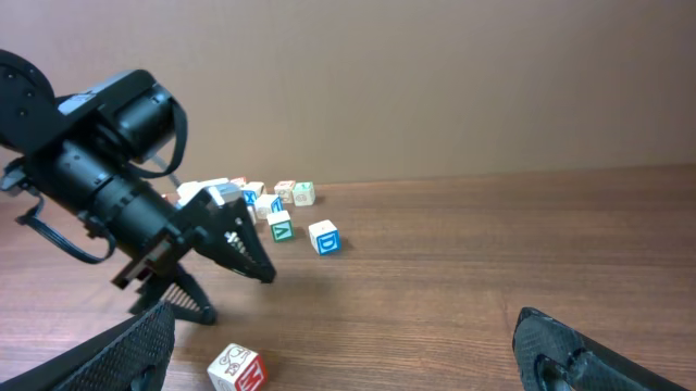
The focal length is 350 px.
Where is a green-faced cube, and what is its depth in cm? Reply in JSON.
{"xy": [278, 218], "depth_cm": 49.8}
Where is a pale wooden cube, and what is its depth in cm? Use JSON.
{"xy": [237, 374], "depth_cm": 27.0}
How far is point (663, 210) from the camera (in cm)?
44.6
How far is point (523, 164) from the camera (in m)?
0.599
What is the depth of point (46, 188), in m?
0.263
